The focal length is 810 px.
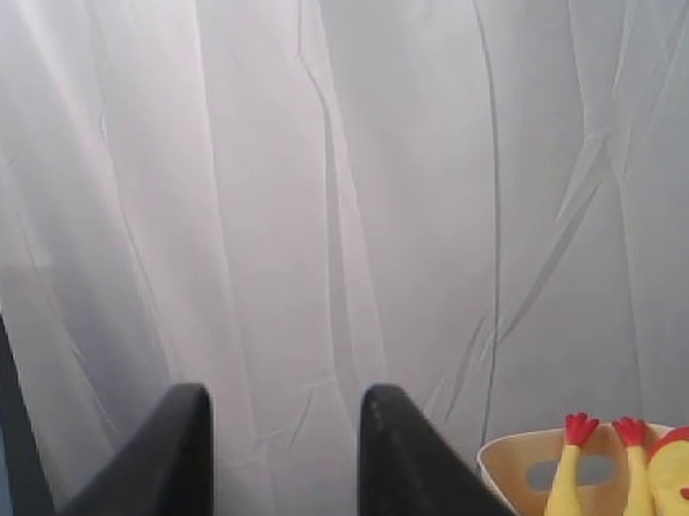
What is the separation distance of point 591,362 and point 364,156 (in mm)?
313

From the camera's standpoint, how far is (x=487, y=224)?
82.4 cm

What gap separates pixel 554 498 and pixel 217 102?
475mm

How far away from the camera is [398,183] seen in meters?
0.81

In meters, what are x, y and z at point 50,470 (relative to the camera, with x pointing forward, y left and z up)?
(0.975, 0.358, -0.259)

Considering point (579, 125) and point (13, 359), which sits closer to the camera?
point (579, 125)

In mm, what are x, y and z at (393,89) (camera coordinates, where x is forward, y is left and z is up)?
(796, -48, 166)

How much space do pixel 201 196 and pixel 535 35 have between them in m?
0.36

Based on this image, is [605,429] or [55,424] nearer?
[605,429]

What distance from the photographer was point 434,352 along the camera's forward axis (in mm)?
853

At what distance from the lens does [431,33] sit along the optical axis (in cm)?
78.4

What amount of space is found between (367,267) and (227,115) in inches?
8.28

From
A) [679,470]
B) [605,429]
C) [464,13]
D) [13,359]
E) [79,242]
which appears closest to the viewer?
[679,470]

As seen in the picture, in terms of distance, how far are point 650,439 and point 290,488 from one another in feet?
1.25

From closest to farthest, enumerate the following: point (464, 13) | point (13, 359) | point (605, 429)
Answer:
point (605, 429) < point (464, 13) < point (13, 359)

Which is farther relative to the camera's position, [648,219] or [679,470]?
[648,219]

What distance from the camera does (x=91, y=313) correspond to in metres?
0.89

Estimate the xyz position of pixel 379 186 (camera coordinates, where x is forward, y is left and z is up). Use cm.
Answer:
(81.6, -3.5, 7.2)

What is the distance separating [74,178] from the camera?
84.1cm

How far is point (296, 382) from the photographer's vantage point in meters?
0.87

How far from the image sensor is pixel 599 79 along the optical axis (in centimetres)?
79.5

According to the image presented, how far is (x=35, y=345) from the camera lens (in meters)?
0.92

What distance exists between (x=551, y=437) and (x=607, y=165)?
0.27m
